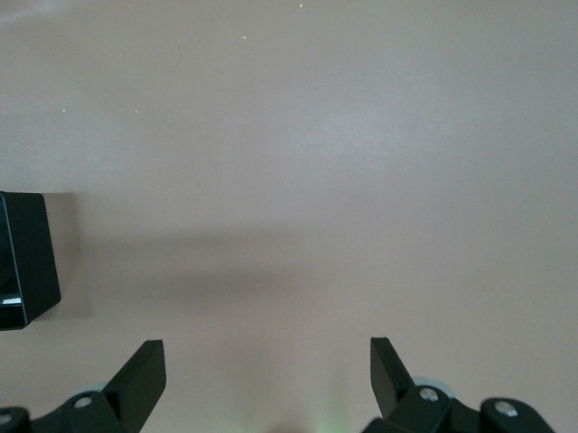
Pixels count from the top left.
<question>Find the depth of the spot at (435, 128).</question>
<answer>approximately 63 centimeters</answer>
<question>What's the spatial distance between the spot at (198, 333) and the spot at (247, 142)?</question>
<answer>approximately 39 centimeters</answer>
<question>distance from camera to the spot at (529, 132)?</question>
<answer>approximately 63 centimeters</answer>
